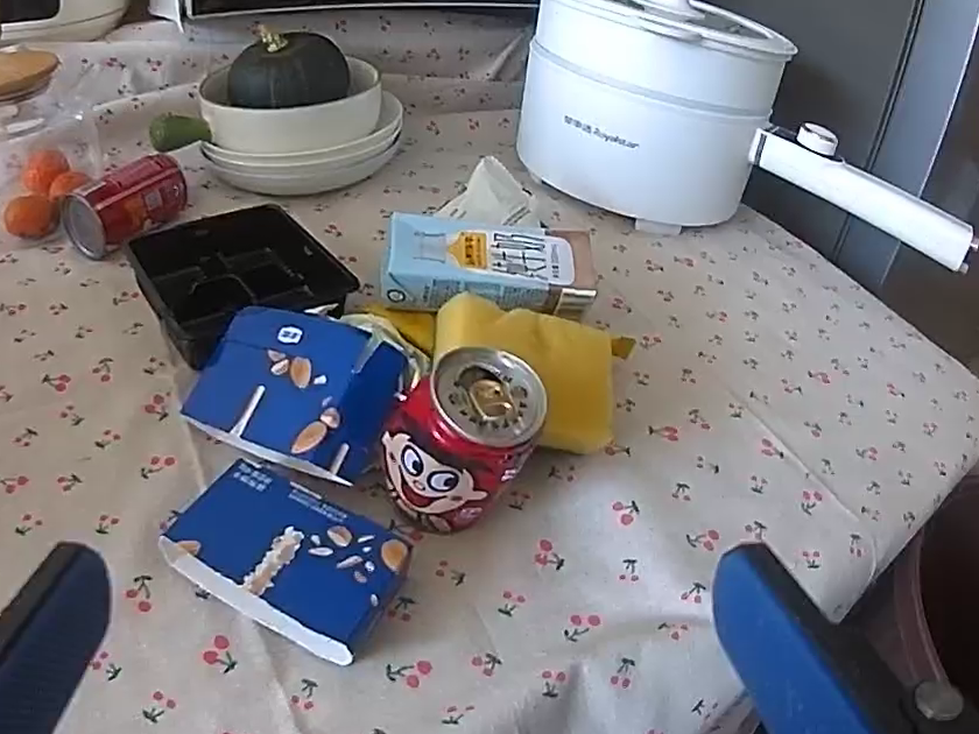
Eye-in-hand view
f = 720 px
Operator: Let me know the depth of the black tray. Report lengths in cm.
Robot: About 47 centimeters from the camera.
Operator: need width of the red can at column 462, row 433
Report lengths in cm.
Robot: Somewhere near 5 centimeters.
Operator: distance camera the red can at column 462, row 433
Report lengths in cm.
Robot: Roughly 26 centimeters from the viewpoint.
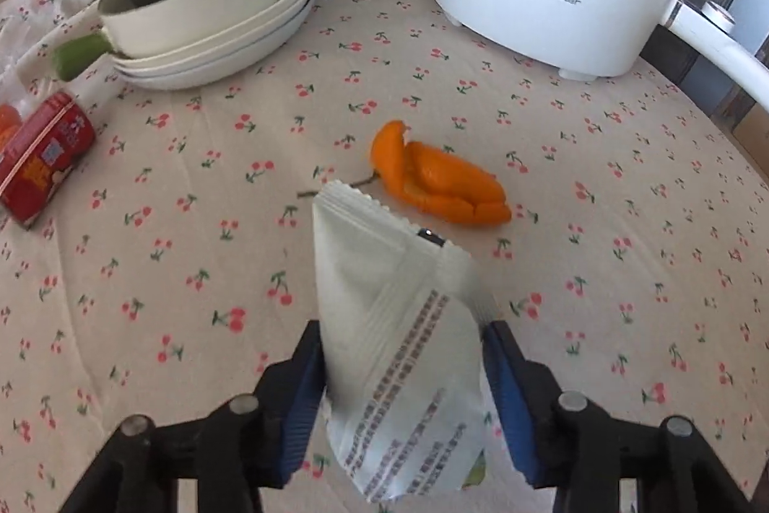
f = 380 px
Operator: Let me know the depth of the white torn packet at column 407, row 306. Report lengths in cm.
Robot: About 10 centimeters from the camera.
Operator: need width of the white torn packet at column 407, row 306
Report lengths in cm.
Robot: Somewhere near 4 centimeters.
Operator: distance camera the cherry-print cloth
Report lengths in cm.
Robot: Roughly 19 centimeters from the viewpoint.
